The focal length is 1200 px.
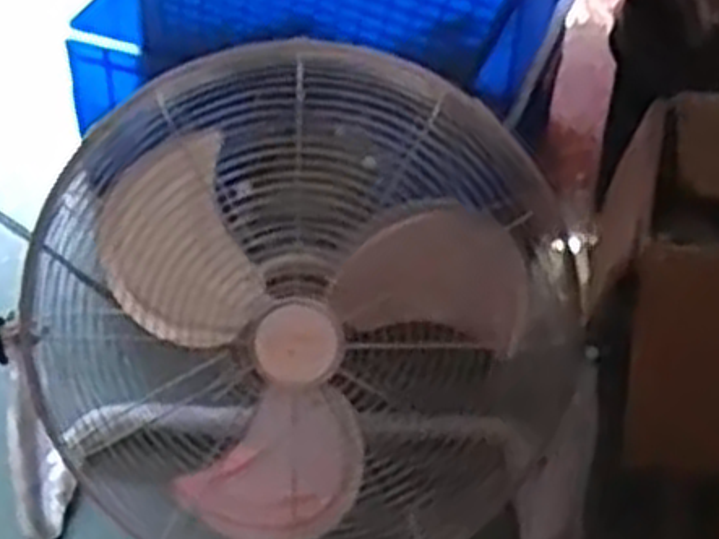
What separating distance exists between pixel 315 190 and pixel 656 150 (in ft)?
1.074

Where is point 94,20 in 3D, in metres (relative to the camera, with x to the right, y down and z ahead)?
(-0.316, -0.299, 1.426)

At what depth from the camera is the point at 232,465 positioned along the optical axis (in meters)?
1.061

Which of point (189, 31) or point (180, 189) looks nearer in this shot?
point (180, 189)

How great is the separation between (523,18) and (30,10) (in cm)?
102.2

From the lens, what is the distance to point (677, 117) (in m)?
1.114

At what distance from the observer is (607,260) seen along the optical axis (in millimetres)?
1107

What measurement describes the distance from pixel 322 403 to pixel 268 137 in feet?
0.758

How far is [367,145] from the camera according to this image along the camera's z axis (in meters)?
1.013

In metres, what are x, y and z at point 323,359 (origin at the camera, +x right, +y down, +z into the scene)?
(-0.029, 0.073, 0.982)

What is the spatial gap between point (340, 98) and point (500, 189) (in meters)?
0.162

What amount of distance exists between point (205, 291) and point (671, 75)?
24.43 inches

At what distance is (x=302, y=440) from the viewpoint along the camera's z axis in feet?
3.427

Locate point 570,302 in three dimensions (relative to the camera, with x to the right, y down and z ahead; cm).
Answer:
(17.6, 2.8, 104.0)

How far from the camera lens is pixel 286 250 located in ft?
3.332

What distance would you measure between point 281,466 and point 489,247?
0.261 meters

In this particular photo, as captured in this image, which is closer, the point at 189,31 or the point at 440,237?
the point at 440,237

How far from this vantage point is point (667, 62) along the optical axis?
4.460ft

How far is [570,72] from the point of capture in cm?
170.5

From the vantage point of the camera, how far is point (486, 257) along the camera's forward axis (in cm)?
101.8
